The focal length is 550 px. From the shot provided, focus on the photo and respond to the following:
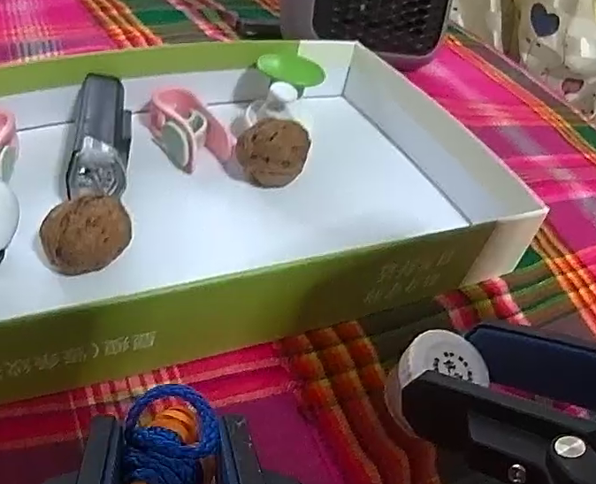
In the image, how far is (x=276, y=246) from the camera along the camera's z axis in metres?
0.202

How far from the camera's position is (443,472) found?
0.149 m

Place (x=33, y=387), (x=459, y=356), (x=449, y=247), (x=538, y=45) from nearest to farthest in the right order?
(x=33, y=387) → (x=459, y=356) → (x=449, y=247) → (x=538, y=45)

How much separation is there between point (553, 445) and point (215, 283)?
88mm

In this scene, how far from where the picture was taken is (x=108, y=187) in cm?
18.7

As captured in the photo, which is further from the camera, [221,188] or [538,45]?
[538,45]

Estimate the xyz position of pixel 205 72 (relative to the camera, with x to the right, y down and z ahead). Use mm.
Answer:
(-42, -83, 253)

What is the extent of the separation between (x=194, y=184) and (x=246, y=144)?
0.088 feet

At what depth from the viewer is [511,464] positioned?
10.5 centimetres

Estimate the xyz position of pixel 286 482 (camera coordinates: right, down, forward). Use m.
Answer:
(-0.001, 0.044, 0.094)

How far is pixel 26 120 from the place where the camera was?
0.219m

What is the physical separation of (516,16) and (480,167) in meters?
0.635

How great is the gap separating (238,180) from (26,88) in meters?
0.102

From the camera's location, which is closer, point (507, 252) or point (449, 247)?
point (449, 247)

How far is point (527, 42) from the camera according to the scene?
73.3 centimetres

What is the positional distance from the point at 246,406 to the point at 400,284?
0.066m

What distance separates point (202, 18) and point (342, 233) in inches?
9.41

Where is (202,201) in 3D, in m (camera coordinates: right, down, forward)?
(-0.037, -0.016, 0.211)

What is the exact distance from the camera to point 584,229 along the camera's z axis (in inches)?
10.70

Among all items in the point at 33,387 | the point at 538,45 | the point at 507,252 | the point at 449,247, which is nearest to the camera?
the point at 33,387

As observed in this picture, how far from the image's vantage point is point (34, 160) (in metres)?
0.209

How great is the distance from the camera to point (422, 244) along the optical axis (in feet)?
0.553

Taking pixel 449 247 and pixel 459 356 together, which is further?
pixel 449 247
